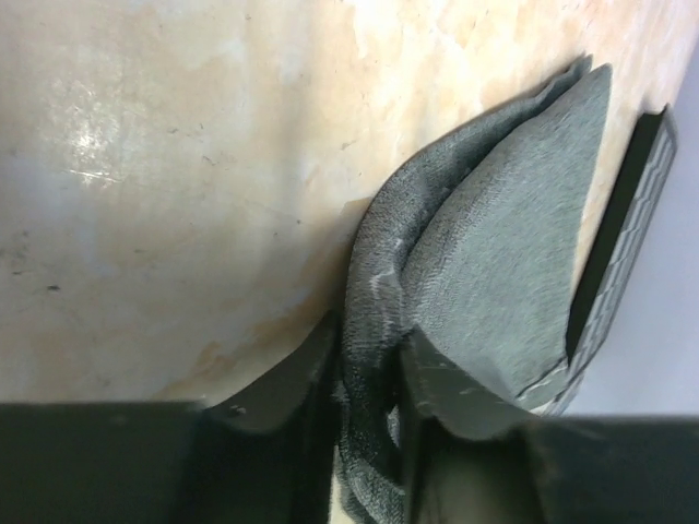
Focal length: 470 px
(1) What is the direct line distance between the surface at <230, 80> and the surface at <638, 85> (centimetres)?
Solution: approximately 42.6 cm
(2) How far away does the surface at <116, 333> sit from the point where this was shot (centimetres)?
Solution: approximately 9.7 cm
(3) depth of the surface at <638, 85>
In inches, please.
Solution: approximately 15.7 in
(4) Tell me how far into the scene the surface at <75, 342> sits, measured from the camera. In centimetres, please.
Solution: approximately 9.1 cm
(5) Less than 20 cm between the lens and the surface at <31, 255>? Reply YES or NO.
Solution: YES
